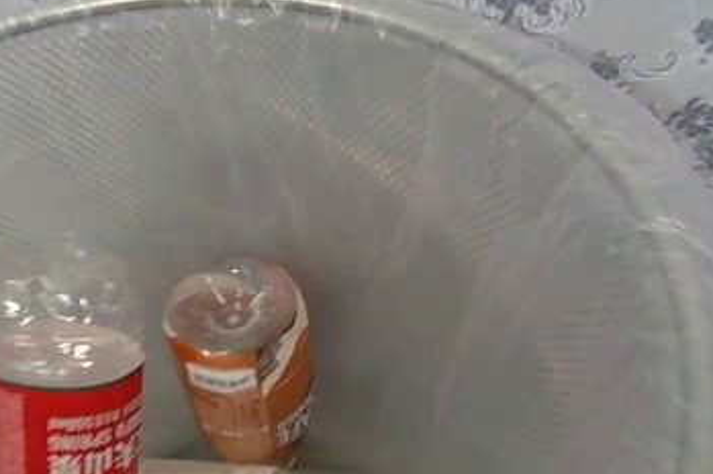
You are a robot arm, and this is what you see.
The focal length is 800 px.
Which is it in the photo: is the red-labelled bottle at <60, 430> up or down from the bin at <550, 246>?
Options: up | down
down
Is the brown-labelled bottle at <244, 364> down or up from the bin at <550, 246> as it appears in the image?
Options: up | down
down
In the wrist camera image, does the red-labelled bottle at <60, 430> need to be moved right or left to be at the brown-labelled bottle at <244, 364>?
Options: left | right
right
Does the brown-labelled bottle at <244, 364> measure less than 0.03 m in width?
Options: Yes | No
No
